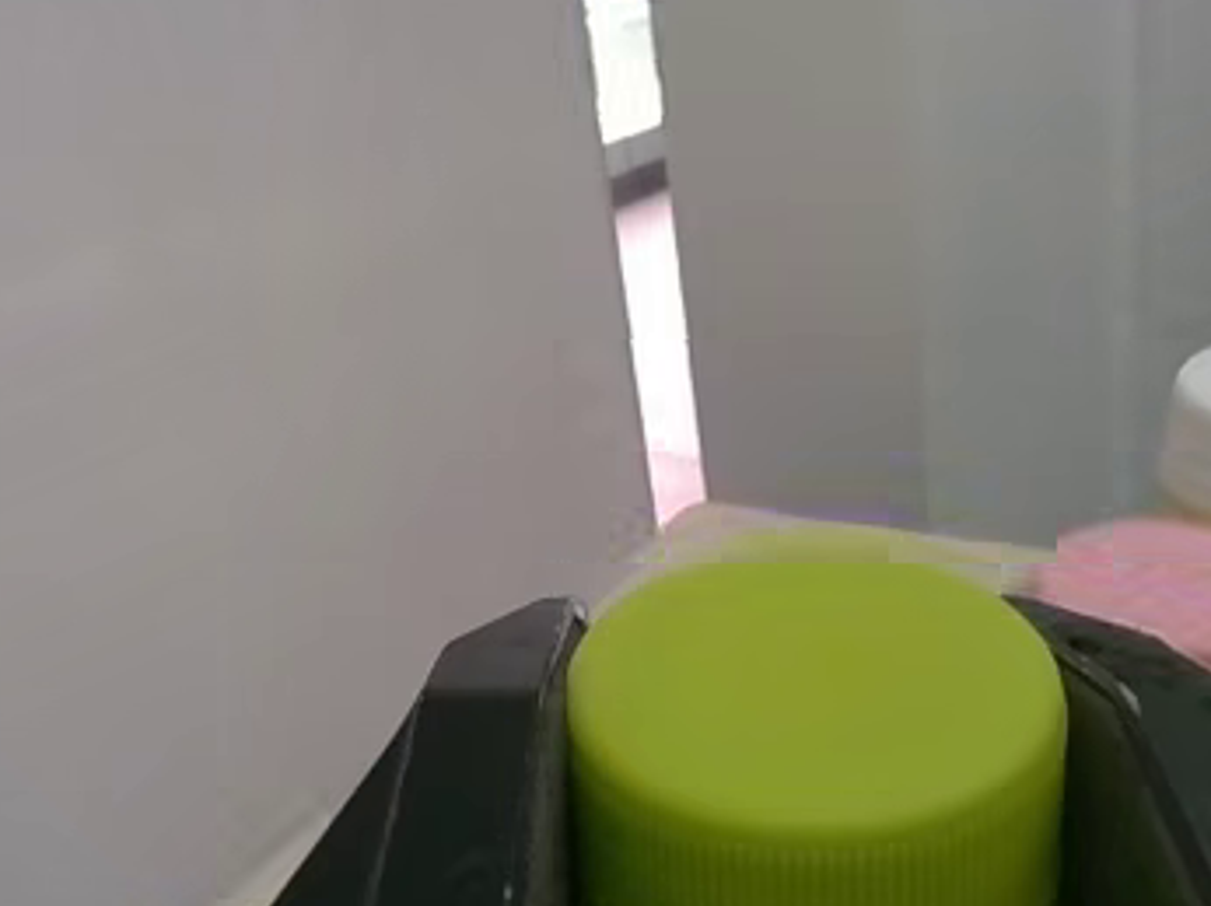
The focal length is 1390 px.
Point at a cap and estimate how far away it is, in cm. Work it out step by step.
Location: (817, 743)
Edges: (575, 820), (1058, 820)
Size in the image = 1058 - 575 = 483 px
Physical size ≈ 2.7 cm
Distance = focal length * physical size / size in the image = 1390 * 2.7 / 483 = 7.8 cm
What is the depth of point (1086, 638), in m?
0.084
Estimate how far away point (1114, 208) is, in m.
0.839
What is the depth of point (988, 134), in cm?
85.4
